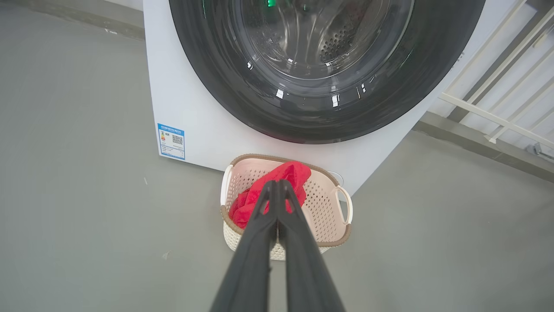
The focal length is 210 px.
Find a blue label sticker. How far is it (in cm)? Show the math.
Location: (172, 135)
Edge pixels: (159, 141), (184, 141)
Apparent size = 184 - 159 = 25 px
Actual size ≈ 7.0 cm
Distance from the camera = focal length * actual size / apparent size = 210 * 7.0 / 25 = 58.8 cm
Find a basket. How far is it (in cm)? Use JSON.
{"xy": [251, 166], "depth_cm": 56.6}
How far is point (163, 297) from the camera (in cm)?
38.7
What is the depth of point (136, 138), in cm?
60.3
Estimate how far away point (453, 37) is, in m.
0.353
